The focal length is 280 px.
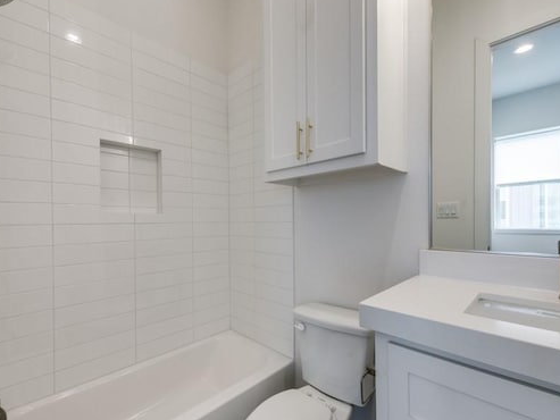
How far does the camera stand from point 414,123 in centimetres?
124

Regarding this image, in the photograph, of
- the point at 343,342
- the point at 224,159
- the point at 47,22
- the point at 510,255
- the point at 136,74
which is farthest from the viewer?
the point at 224,159

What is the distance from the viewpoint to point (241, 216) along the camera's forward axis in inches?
81.3

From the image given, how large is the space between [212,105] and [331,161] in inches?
51.6

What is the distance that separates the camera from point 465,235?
1103 mm

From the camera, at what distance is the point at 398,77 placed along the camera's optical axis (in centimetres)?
120

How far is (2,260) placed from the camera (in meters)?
1.28

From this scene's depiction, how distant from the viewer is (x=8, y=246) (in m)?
1.29

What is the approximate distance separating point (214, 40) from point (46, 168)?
1463 millimetres

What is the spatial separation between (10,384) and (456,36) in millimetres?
2514

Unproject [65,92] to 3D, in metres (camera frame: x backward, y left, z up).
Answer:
(-1.47, 1.10, 0.60)

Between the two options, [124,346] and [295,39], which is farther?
[124,346]

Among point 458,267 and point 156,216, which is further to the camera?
point 156,216

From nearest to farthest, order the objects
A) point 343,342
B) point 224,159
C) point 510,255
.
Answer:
point 510,255 → point 343,342 → point 224,159

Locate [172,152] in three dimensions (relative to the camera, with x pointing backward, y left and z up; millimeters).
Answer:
(-1864, 714, 375)

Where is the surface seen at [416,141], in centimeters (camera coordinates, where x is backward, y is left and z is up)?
(-123, -60, 30)

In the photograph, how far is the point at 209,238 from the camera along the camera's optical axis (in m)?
2.04

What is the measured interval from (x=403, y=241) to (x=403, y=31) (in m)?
0.94

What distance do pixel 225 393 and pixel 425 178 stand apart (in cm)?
139

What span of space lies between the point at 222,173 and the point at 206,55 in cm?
86

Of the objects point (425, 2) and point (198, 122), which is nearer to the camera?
point (425, 2)

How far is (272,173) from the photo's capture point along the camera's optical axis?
1.41 meters

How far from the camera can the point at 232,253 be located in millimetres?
2147
